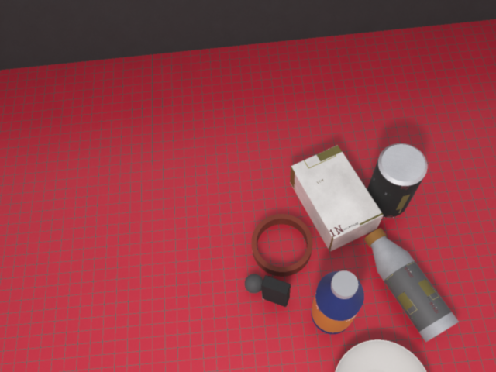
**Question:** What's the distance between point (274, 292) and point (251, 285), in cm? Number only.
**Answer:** 5.5

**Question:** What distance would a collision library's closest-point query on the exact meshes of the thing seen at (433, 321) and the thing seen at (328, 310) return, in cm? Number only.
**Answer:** 5.6

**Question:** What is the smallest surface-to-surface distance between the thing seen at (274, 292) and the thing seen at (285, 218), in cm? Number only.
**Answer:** 2.4

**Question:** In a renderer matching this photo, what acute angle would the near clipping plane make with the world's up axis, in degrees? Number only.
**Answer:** 64

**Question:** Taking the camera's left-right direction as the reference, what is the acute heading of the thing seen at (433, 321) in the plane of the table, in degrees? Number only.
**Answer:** 61

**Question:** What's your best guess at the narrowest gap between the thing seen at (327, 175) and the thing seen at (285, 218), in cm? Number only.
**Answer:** 1.6

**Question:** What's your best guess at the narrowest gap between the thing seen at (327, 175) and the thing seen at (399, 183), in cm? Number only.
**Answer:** 0.7

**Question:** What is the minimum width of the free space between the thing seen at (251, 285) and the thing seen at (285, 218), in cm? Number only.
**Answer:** 1.3

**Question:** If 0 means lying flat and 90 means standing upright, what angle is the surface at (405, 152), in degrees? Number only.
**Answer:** 0

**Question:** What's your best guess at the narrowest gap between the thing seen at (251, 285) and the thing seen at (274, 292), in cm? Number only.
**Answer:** 0.4

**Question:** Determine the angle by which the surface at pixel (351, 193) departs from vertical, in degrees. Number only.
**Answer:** 90

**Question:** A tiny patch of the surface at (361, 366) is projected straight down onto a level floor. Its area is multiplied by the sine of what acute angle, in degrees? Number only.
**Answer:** 53

